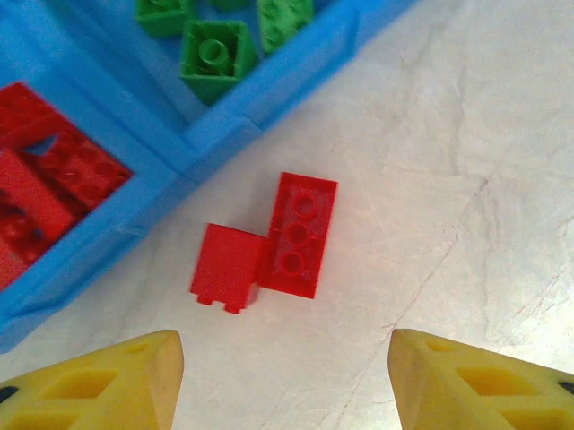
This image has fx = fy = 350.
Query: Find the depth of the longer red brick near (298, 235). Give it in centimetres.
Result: I'd estimate 18.9 centimetres.
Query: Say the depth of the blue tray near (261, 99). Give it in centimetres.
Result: Somewhere near 16.7 centimetres.
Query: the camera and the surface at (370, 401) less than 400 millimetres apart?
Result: yes
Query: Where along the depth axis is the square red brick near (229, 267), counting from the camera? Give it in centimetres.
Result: The depth is 18.3 centimetres.
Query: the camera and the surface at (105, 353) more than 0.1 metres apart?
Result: no
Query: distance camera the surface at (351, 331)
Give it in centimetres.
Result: Approximately 20.1 centimetres.
